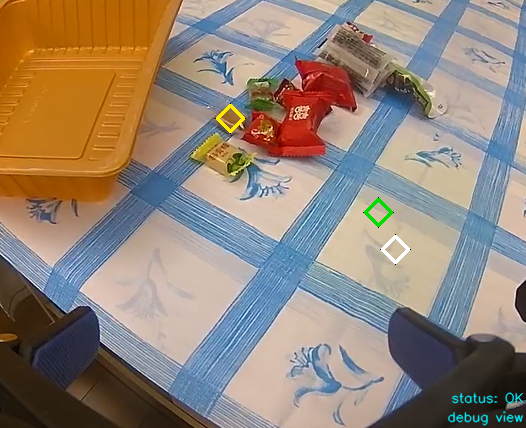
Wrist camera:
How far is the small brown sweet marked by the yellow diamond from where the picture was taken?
382 millimeters
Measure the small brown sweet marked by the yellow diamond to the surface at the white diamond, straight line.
175 millimeters
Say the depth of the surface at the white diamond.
323 millimeters
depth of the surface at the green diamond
344 millimeters
